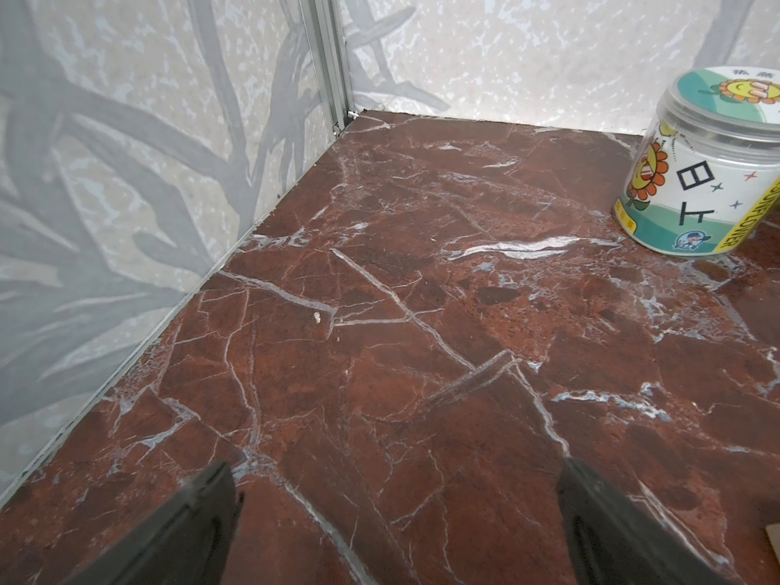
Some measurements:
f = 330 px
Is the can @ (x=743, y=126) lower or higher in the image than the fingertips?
Higher.

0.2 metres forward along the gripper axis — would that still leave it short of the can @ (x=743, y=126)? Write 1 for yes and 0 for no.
0

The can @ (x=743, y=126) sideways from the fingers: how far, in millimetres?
Right 180 millimetres.

